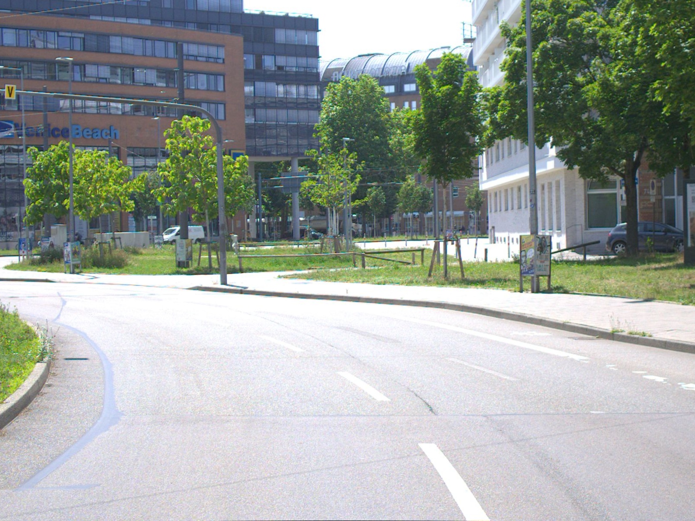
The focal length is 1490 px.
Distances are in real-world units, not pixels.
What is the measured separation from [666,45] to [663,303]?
702 centimetres

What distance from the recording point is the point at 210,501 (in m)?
8.59

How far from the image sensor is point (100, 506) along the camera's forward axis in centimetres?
835

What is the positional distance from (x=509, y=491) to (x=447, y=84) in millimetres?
31637

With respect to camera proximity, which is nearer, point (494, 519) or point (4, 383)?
point (494, 519)

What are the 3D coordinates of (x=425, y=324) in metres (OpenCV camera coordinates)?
(1.36, 1.10, 25.93)

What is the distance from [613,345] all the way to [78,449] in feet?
40.1

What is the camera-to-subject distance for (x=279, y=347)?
20.4 metres

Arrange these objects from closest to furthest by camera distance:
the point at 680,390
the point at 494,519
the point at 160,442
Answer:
the point at 494,519
the point at 160,442
the point at 680,390

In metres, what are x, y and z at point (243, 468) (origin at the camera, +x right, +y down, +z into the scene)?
(-0.69, 1.36, 9.80)

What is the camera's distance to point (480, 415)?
12867 mm

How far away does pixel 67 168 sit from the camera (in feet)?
236

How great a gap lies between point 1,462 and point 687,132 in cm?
3398

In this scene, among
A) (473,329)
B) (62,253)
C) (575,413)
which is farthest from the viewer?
(62,253)

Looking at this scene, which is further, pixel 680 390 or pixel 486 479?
pixel 680 390

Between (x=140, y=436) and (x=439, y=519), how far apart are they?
12.1ft

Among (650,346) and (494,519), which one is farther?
(650,346)

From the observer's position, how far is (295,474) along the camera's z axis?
31.4ft

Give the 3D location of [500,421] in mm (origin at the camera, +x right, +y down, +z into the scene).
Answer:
(1276, 1331, 12408)

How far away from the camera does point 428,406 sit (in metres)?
13.6

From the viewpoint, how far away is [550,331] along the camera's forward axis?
80.0 ft

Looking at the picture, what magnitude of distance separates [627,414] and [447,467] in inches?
145

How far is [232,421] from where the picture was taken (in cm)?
1223
